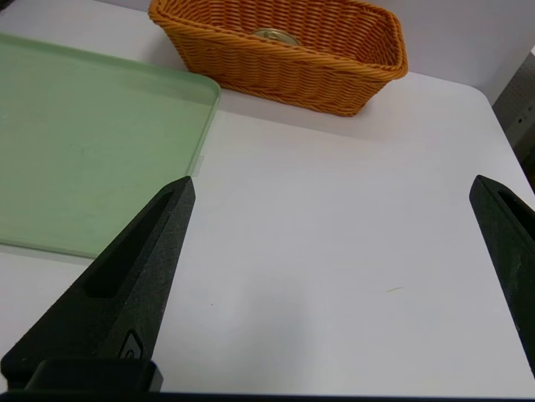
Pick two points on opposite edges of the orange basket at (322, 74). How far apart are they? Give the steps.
Real size ≈ 25.8 cm
Edges: (182, 58), (406, 58)
Size in pixels = 406 - 182 = 224 px
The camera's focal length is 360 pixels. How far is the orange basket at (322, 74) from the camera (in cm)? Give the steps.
Depth = focal length × real size / size in pixels = 360 × 25.8 / 224 = 41.5 cm
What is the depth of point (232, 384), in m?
0.241
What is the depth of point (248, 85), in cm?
44.8
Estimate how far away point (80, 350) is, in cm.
6.1
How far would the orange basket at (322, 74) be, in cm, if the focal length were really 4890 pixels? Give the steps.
Depth = focal length × real size / size in pixels = 4890 × 25.8 / 224 = 563.2 cm
